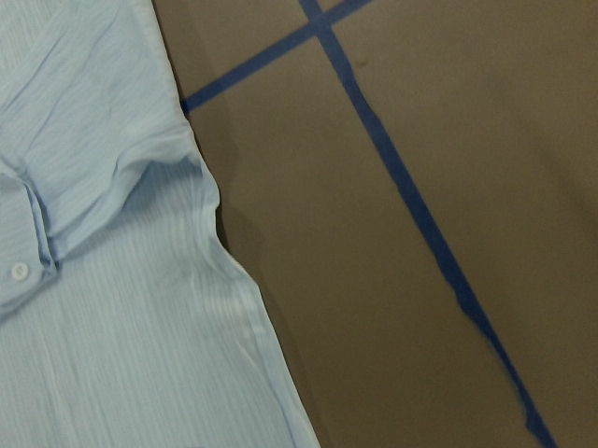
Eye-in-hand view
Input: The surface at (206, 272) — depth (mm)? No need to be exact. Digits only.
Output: 266
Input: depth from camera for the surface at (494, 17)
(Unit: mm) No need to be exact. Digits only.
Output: 239
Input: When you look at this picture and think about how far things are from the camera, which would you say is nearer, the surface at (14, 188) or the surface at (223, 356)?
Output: surface at (223, 356)
